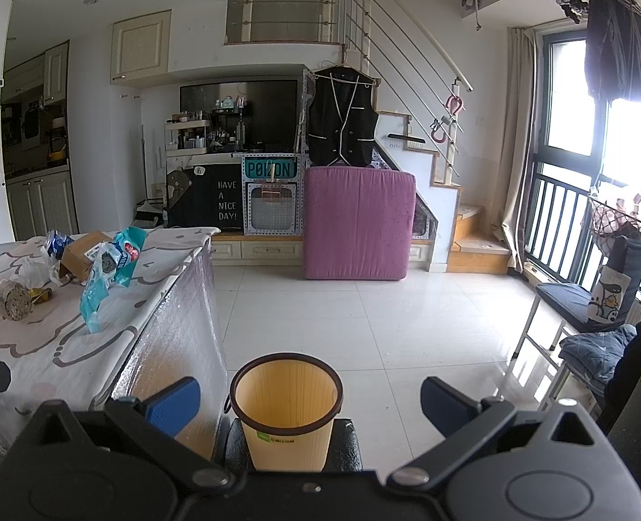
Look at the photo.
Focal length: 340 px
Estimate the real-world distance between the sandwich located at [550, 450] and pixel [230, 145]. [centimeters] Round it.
sandwich not found
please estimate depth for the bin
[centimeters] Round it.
87
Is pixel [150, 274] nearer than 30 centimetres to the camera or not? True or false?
false
